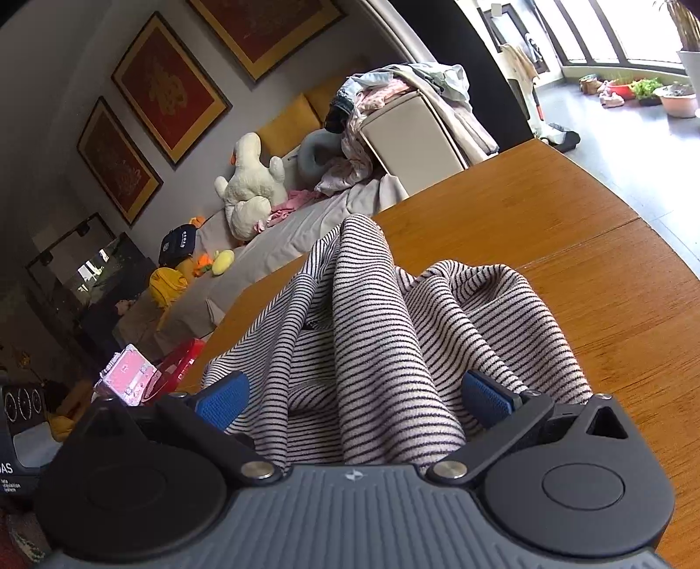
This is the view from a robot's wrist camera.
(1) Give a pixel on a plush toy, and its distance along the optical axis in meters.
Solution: (251, 184), 1.65 m
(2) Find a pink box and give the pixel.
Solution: (127, 376)
